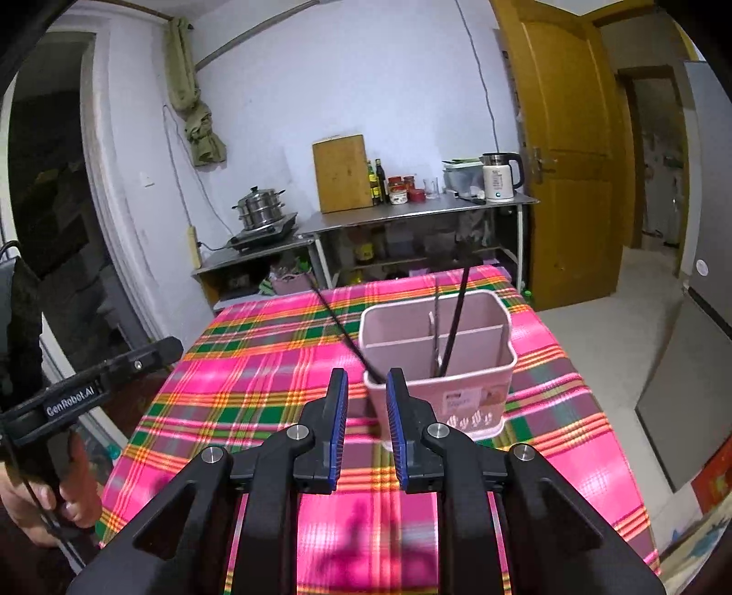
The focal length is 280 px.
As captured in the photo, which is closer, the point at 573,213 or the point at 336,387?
the point at 336,387

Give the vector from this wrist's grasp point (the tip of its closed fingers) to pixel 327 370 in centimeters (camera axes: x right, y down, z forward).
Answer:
(-6.0, 6.3, 31.5)

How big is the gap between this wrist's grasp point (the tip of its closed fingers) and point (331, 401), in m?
0.034

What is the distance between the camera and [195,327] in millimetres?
1369

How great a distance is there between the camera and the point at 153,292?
110.0 cm

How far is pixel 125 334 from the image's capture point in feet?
5.306

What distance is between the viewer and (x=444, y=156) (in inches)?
57.03

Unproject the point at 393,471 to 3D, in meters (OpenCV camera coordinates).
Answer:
(0.032, 0.180, 0.272)

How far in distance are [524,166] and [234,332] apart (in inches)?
58.54

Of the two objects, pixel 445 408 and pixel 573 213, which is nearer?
pixel 445 408

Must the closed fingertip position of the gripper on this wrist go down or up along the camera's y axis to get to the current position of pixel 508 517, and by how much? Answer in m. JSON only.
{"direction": "down", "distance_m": 0.020}

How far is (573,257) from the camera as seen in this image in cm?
132.9

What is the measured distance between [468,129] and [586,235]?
0.952 metres

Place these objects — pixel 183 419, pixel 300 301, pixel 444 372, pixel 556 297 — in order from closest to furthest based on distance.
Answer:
pixel 444 372 < pixel 183 419 < pixel 300 301 < pixel 556 297

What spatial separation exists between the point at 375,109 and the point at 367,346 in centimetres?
159.3

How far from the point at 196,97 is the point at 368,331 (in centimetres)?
179.1

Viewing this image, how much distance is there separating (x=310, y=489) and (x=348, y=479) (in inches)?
9.90

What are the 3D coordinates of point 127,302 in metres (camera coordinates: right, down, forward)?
(-1.581, -0.038, 1.386)

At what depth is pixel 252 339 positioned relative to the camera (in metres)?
0.575

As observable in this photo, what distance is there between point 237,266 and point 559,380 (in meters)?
1.640

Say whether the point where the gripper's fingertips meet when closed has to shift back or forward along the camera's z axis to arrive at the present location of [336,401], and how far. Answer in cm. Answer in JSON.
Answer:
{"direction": "back", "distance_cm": 3.2}

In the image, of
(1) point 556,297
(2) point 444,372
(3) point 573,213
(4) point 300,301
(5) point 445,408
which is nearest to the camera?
(2) point 444,372

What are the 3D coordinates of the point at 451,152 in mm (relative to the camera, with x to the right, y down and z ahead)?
(514, -924, 1432)

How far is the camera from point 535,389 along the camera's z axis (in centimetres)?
31.5

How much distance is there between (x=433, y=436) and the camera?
0.249ft

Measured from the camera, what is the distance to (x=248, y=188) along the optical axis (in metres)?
1.595
